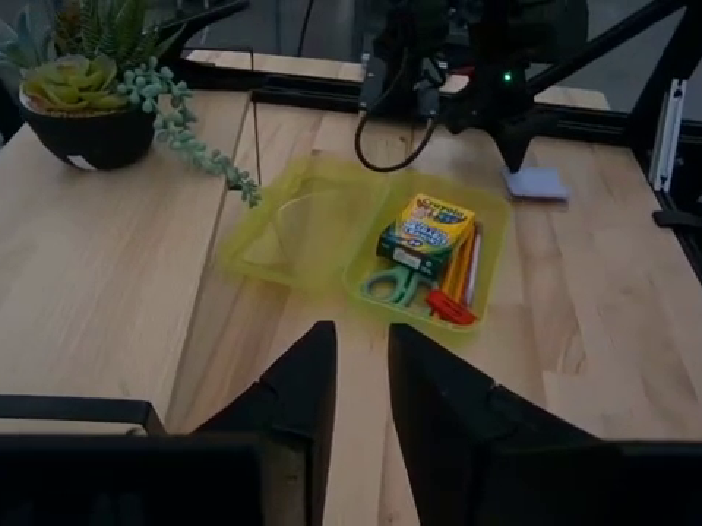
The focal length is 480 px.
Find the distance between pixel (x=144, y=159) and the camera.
It's about 39 centimeters away.
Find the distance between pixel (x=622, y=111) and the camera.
It's about 79 centimeters away.
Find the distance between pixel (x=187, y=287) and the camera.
It's about 30 centimeters away.
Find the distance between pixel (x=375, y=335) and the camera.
It's about 47 centimeters away.
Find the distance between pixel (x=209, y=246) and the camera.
It's about 33 centimeters away.
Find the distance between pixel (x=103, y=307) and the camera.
It's about 28 centimeters away.
